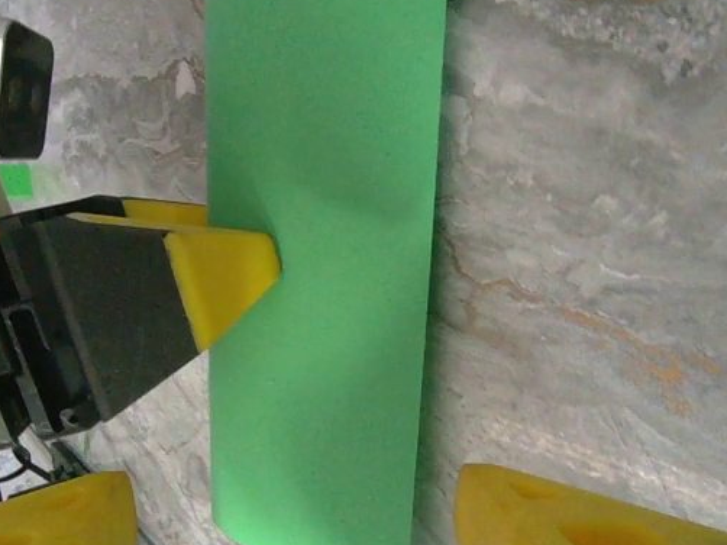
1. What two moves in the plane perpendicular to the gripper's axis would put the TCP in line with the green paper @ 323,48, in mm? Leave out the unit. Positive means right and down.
(10, -62)
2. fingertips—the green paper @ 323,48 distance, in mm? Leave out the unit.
137
